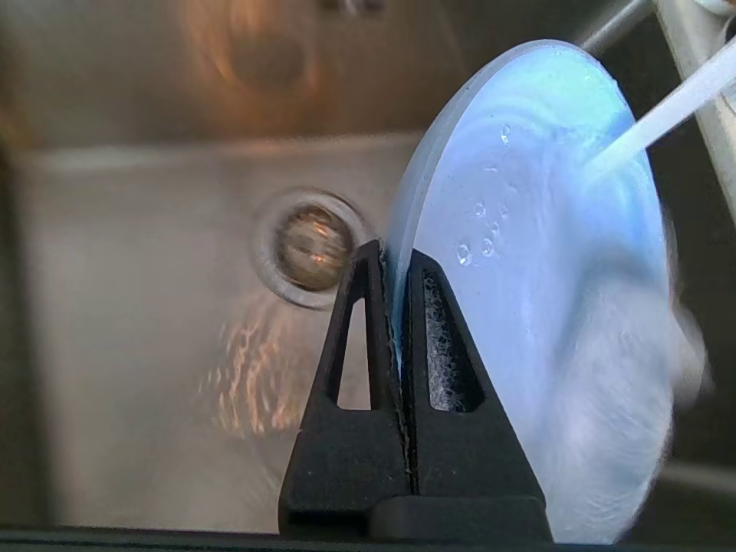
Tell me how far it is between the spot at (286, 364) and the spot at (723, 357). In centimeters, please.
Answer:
36.7 centimeters
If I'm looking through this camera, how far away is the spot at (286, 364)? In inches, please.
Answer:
18.3 inches
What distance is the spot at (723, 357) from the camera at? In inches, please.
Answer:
16.4 inches
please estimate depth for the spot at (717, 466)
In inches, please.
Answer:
16.8 inches
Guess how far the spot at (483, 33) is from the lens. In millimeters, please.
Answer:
415 millimeters
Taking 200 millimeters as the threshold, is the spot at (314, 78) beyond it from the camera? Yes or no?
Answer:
Yes
